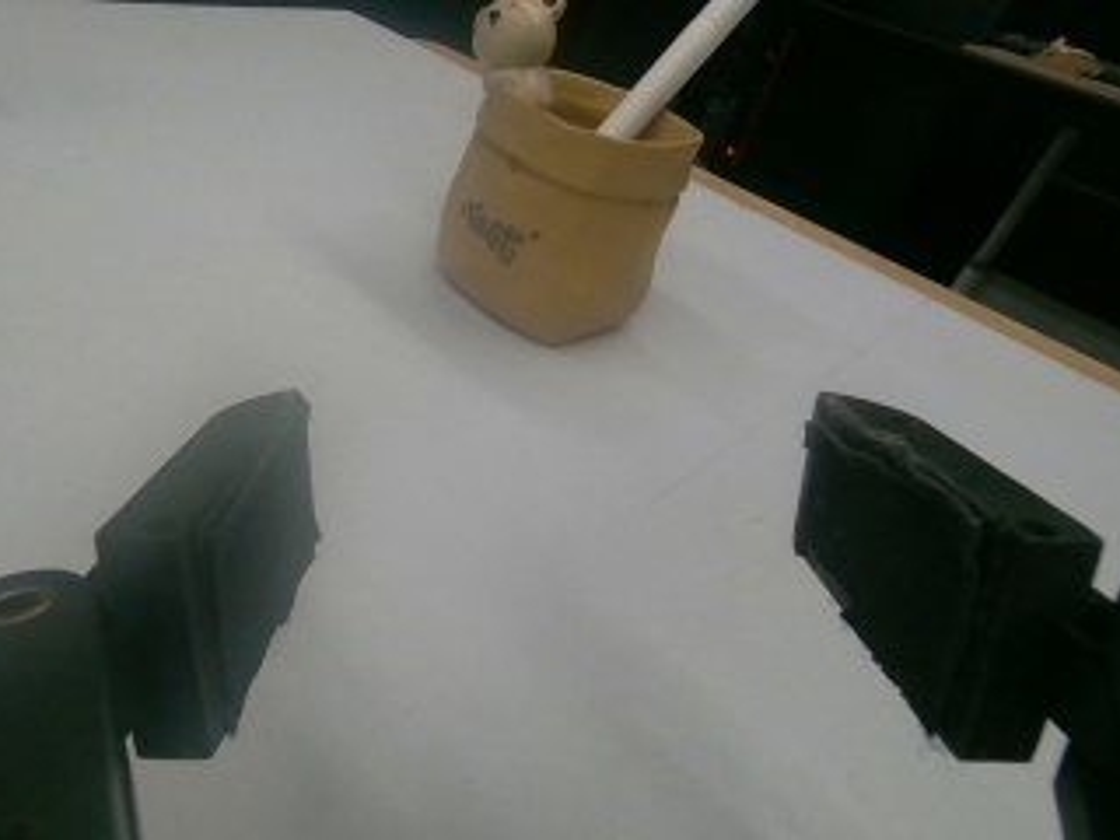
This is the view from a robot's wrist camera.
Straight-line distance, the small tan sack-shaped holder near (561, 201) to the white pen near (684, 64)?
~0.061 m
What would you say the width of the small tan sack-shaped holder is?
~0.076 m
